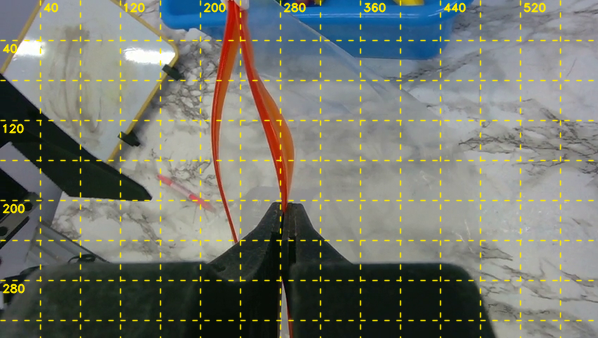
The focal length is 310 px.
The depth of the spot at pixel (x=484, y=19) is 0.348 m.
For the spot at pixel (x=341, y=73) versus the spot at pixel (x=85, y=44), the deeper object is the spot at pixel (x=85, y=44).
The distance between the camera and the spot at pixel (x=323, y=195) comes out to 0.394 m.
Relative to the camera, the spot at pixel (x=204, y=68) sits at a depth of 0.535 m.
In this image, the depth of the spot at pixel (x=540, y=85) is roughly 0.312 m.
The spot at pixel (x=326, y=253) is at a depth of 0.085 m.
